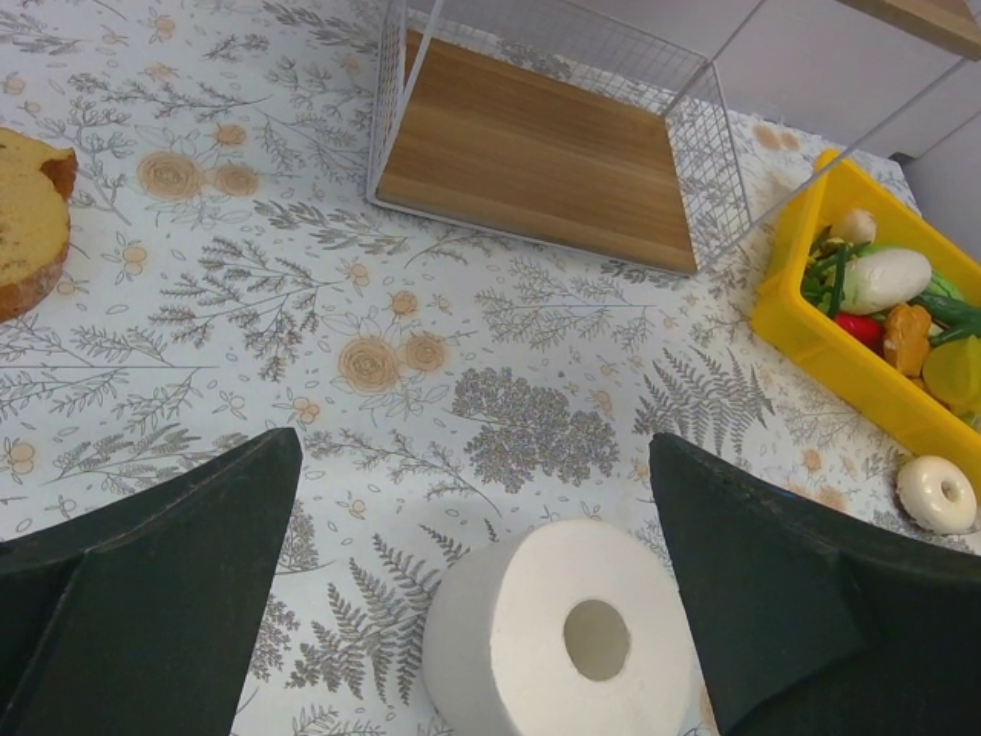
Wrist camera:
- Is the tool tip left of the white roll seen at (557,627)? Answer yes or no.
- Yes
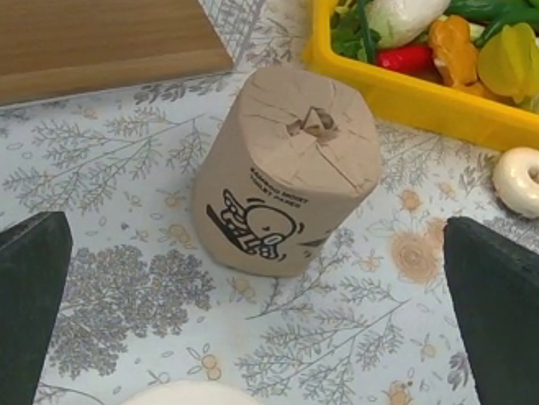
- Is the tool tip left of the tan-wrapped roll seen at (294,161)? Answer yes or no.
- Yes
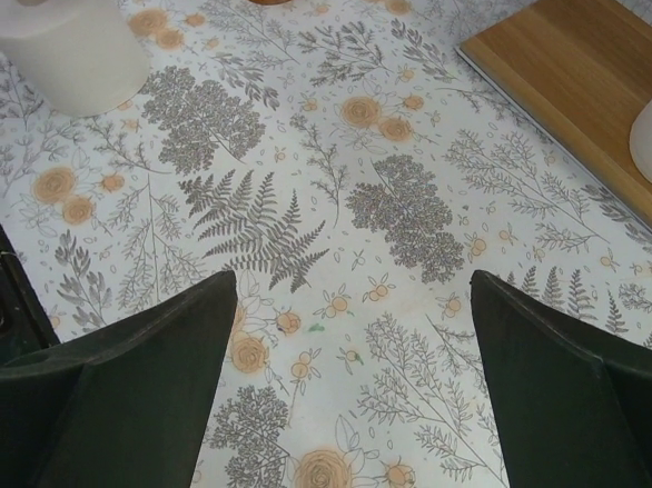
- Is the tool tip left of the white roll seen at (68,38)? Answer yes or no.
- No
